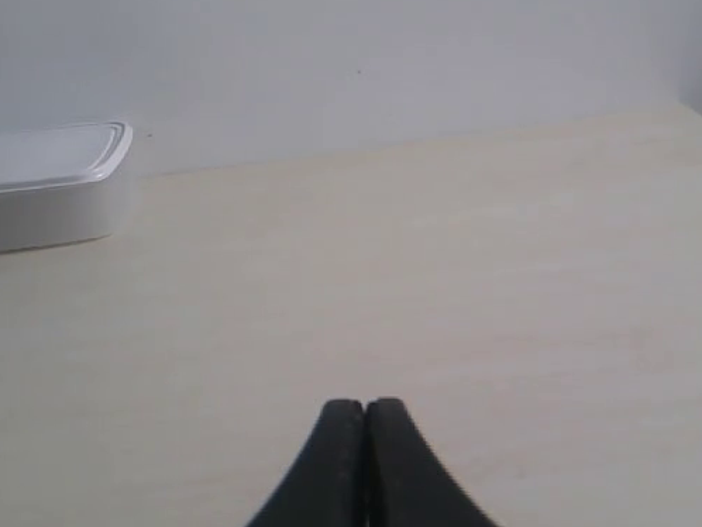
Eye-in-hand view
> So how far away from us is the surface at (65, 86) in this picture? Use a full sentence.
From the lens, the surface at (65, 86) is about 667 millimeters away.
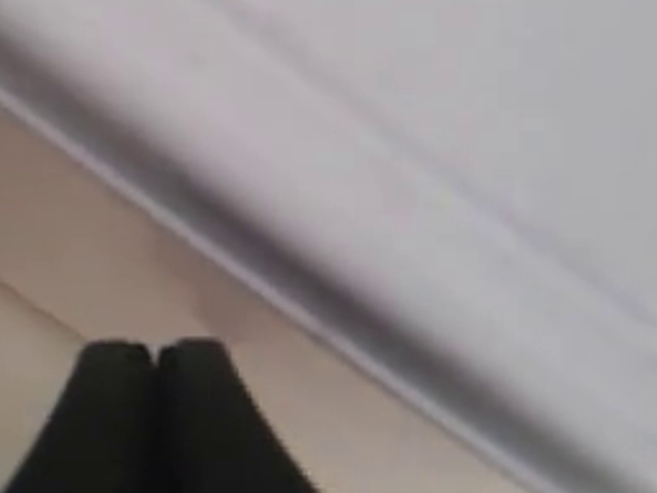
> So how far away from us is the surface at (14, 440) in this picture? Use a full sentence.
From the lens, the surface at (14, 440) is about 152 millimeters away.
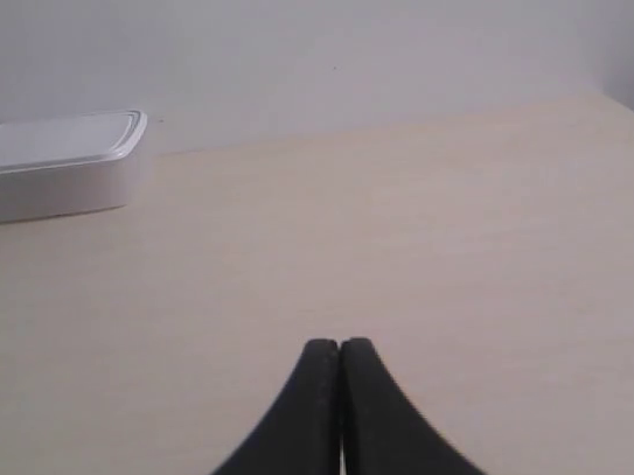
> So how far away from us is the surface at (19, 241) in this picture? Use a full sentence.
From the lens, the surface at (19, 241) is about 557 millimeters away.
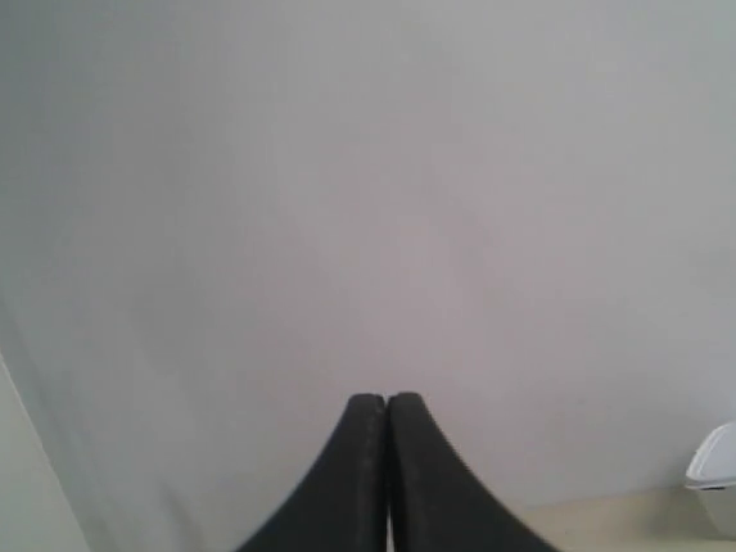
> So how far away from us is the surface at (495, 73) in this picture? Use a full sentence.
From the lens, the surface at (495, 73) is about 721 millimeters away.
